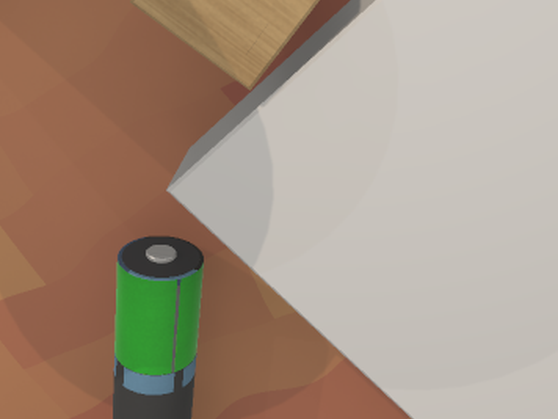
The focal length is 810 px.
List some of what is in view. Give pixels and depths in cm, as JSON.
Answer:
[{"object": "battery", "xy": [154, 364], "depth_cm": 20.2}, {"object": "box", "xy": [543, 190], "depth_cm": 16.5}]

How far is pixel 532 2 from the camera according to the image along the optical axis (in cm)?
14.8

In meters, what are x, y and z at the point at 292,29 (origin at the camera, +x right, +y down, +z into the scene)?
(0.003, -0.035, 0.152)

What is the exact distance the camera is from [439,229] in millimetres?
172

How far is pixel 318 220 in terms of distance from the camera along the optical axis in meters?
0.174

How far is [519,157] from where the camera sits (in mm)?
162

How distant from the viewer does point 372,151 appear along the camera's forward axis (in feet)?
0.543

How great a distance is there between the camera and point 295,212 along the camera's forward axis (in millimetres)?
174

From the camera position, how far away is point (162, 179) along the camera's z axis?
0.664ft

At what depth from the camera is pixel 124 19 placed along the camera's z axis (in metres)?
0.185
